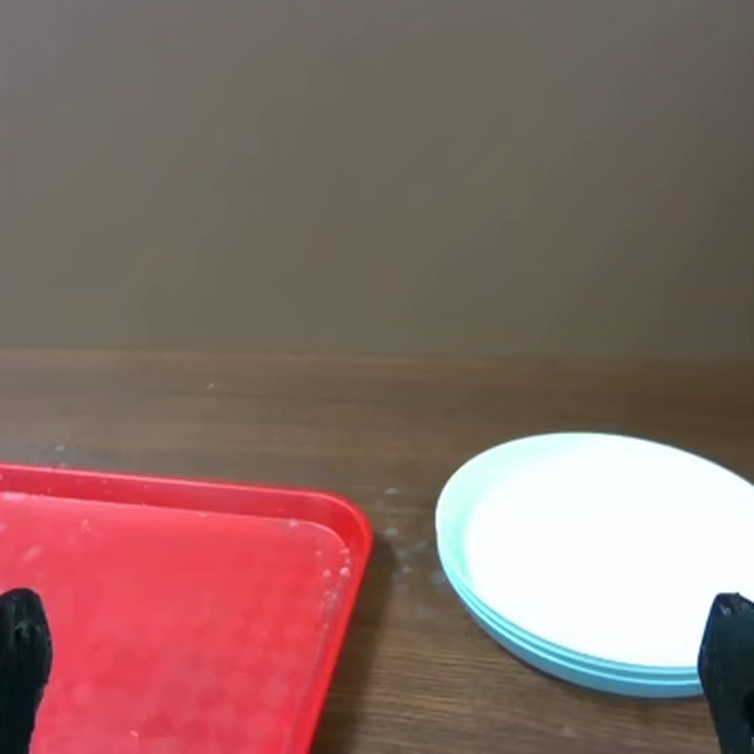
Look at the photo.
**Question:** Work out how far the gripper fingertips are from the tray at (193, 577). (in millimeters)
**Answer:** Looks like 308 millimeters.

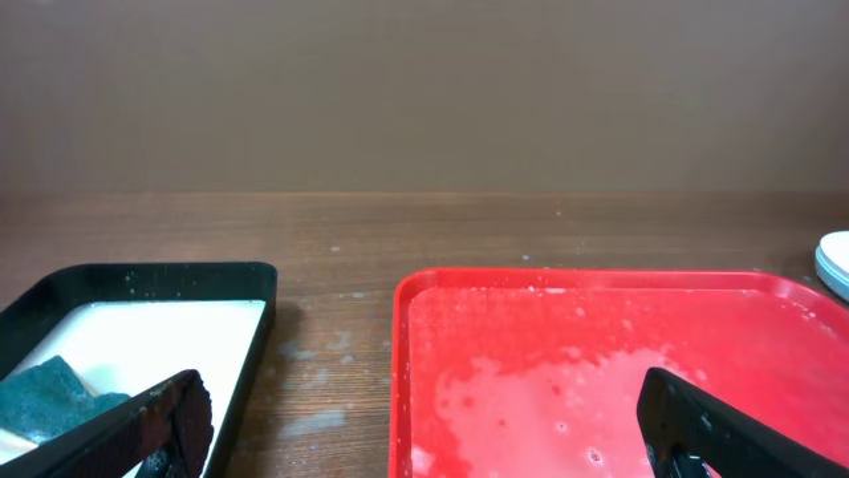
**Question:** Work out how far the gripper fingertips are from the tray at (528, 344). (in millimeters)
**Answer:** Looks like 274 millimeters.

